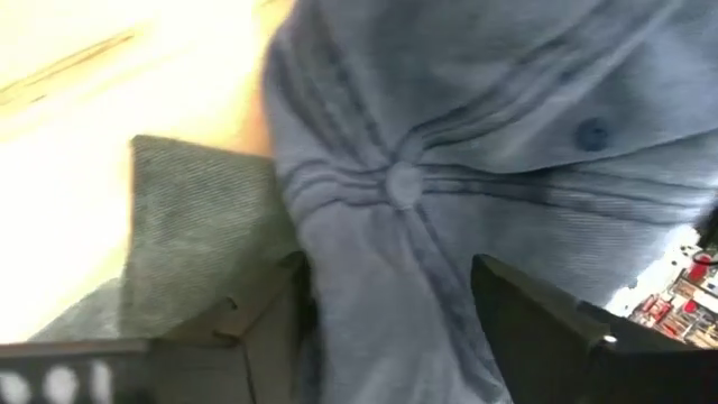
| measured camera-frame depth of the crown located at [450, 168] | 109 millimeters. |
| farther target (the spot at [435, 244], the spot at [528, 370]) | The spot at [435, 244]. |
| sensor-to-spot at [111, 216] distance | 100 millimeters. |
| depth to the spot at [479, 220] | 113 millimeters. |
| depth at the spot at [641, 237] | 98 millimeters. |
